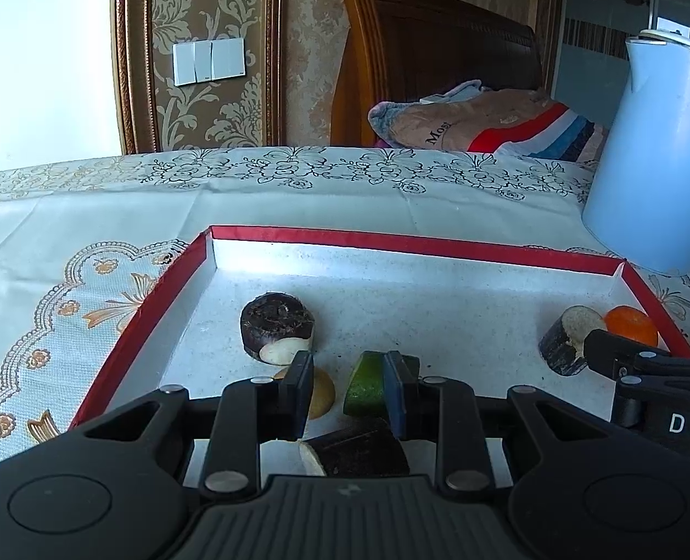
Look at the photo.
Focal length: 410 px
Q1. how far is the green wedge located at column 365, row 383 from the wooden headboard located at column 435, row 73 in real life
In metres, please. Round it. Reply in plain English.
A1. That's roughly 1.39 meters.

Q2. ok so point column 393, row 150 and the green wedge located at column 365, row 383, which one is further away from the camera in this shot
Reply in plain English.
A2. Looks like point column 393, row 150.

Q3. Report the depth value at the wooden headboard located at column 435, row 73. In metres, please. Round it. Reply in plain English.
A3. 1.29 meters, roughly.

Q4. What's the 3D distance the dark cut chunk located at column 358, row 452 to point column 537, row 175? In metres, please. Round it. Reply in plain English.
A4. It comes to 0.50 meters.

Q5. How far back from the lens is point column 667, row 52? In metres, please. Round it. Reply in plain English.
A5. The depth is 0.24 meters.

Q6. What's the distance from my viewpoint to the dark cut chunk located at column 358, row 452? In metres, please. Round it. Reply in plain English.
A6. It's about 0.15 meters away.

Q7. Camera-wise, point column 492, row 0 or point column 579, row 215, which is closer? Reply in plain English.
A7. That's point column 579, row 215.

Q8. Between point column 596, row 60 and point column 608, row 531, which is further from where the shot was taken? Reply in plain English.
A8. point column 596, row 60

